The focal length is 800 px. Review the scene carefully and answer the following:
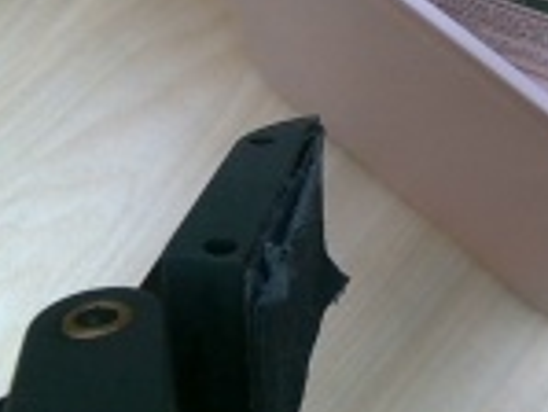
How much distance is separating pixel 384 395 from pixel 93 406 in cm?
18.1

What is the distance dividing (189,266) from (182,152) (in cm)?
19.2

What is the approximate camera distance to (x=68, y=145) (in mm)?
273

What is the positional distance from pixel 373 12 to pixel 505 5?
101 millimetres

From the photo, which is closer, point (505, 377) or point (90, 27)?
point (505, 377)

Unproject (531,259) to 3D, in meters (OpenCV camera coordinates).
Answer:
(0.066, 0.014, 0.199)

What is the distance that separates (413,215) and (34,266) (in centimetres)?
11.6

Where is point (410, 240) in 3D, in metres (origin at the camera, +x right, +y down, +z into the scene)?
(0.043, 0.011, 0.247)

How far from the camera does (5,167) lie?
27.3cm

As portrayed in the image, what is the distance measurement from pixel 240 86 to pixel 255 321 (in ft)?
0.656

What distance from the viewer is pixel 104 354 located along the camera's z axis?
0.231 ft

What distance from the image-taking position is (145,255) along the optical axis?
0.848 ft

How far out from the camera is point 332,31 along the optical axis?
0.173 metres

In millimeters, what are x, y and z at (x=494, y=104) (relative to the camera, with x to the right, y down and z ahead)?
(38, -17, 132)

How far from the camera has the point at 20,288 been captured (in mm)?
261

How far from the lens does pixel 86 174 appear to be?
0.269m

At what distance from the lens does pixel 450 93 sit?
0.146 meters

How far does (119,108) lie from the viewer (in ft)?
0.899

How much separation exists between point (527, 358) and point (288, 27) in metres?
0.120
